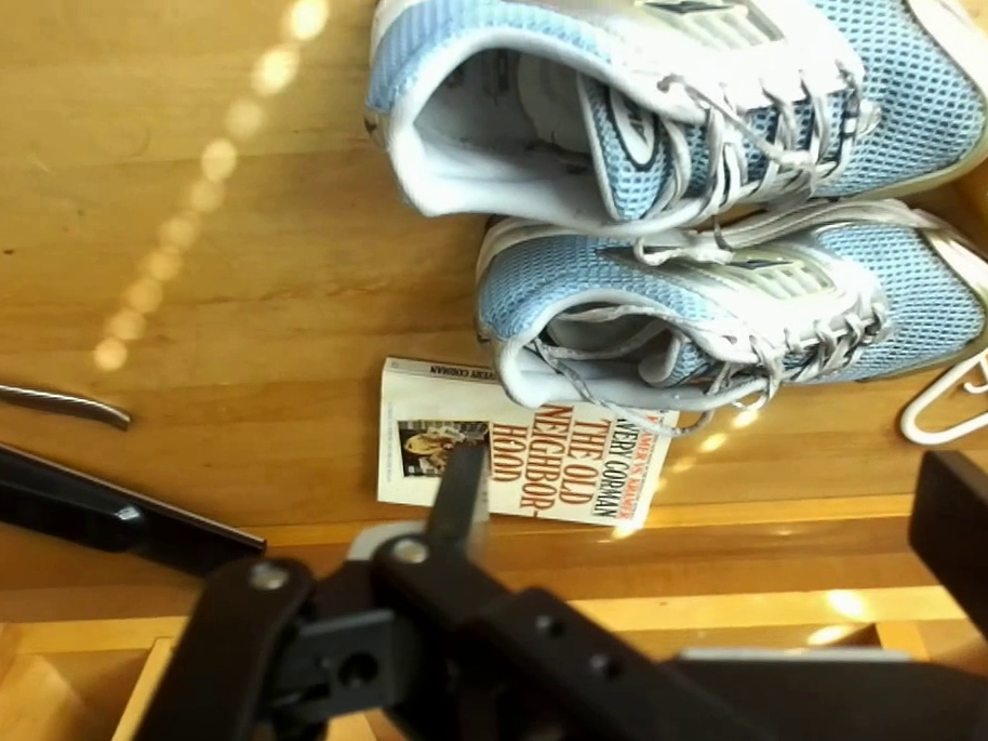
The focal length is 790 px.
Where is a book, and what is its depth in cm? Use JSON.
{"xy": [577, 458], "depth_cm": 49.9}
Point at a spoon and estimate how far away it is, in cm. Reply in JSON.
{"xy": [49, 401], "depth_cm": 49.4}
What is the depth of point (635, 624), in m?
0.373
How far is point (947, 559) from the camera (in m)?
0.147
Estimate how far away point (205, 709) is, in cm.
8.5
